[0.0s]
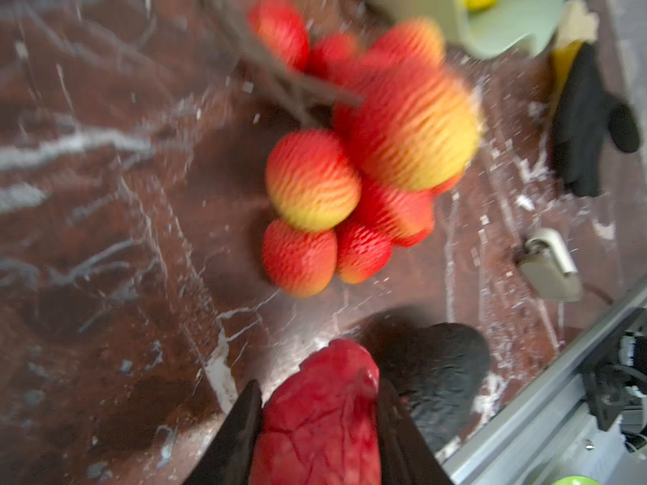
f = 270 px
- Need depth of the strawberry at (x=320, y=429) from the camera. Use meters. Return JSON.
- {"answer_m": 0.073}
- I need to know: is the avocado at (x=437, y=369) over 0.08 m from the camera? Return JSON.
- {"answer": true}
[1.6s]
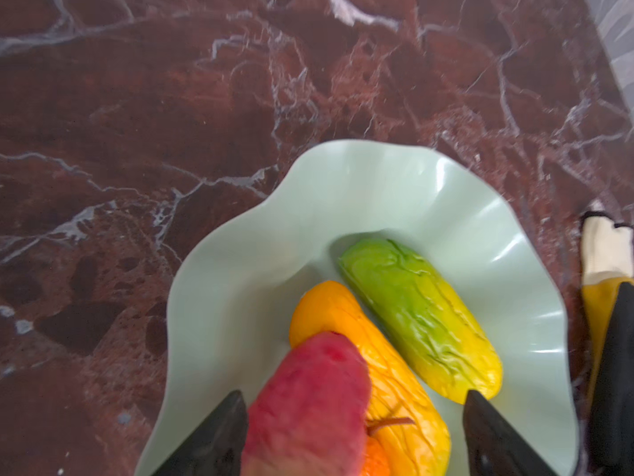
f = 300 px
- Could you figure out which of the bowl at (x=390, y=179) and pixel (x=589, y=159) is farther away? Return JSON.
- {"answer": "pixel (x=589, y=159)"}
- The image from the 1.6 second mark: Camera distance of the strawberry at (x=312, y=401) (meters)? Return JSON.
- {"answer_m": 0.112}
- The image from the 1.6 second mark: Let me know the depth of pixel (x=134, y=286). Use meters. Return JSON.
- {"answer_m": 0.169}
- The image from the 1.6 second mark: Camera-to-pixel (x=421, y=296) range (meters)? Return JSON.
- {"answer_m": 0.164}
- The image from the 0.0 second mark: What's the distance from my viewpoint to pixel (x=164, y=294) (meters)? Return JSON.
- {"answer_m": 0.128}
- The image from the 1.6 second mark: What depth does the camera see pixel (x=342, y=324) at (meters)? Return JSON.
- {"answer_m": 0.153}
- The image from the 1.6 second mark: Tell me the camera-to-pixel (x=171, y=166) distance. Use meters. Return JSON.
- {"answer_m": 0.185}
